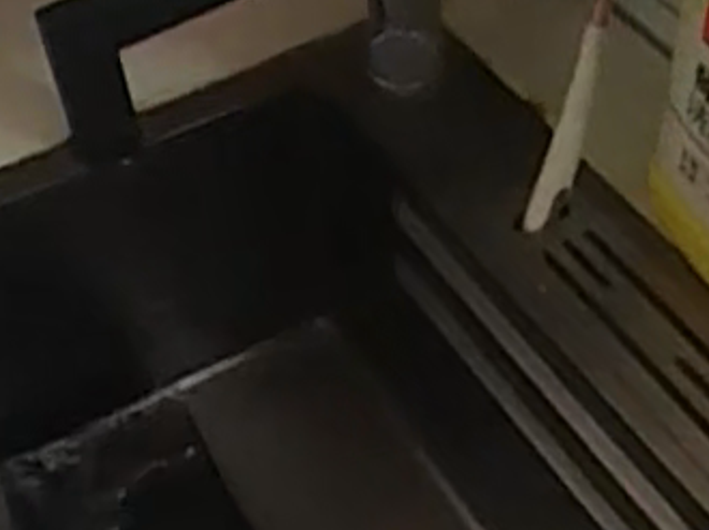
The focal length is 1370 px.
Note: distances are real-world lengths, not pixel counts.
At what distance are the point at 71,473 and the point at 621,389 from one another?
31.1 centimetres

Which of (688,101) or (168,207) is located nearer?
(688,101)

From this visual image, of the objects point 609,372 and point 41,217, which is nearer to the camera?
point 609,372

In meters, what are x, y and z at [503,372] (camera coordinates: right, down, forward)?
(0.069, 0.050, 0.645)

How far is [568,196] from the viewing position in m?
0.618

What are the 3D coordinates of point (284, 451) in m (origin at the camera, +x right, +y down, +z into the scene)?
(-0.042, 0.112, 0.828)

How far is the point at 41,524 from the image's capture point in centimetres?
72.1

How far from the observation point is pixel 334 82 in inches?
26.85

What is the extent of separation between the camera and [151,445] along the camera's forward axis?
0.743 metres

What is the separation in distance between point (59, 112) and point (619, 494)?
32.0 centimetres

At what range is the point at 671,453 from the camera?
0.559 m

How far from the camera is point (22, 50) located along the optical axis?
731 mm

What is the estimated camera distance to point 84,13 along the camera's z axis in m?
0.620

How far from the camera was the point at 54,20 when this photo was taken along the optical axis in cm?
62.5

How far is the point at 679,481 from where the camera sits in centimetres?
54.9

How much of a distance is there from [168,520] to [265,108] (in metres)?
0.217

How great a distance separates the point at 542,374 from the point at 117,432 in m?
0.259

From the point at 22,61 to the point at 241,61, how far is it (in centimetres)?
12.7

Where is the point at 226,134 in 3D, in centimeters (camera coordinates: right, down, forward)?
(-6.4, -6.5, 68.3)

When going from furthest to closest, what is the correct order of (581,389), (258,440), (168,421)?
(258,440)
(168,421)
(581,389)

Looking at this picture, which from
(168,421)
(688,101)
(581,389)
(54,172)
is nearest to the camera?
(688,101)

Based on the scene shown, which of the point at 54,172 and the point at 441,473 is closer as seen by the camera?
the point at 54,172

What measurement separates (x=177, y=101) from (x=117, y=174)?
0.047 metres
